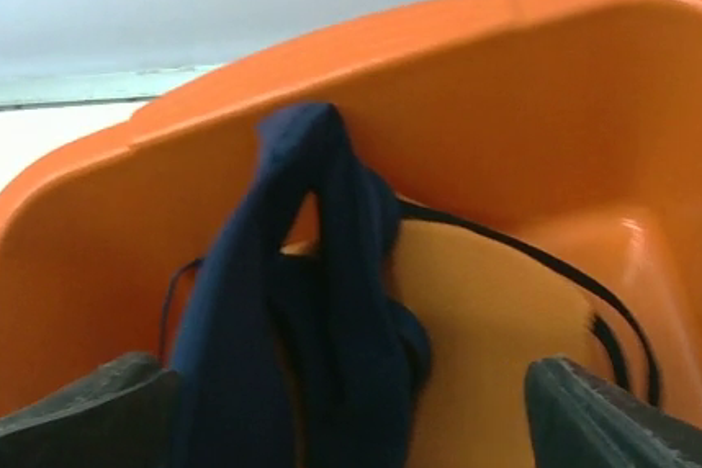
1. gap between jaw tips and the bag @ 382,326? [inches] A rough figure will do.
roughly 3 in
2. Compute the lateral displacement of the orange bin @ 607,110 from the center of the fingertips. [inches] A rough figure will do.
4 in right, more or less.
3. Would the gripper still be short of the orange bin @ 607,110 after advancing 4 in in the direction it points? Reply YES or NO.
YES
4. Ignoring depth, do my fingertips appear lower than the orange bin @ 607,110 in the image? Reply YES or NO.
YES.
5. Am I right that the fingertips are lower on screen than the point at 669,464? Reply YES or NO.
NO.
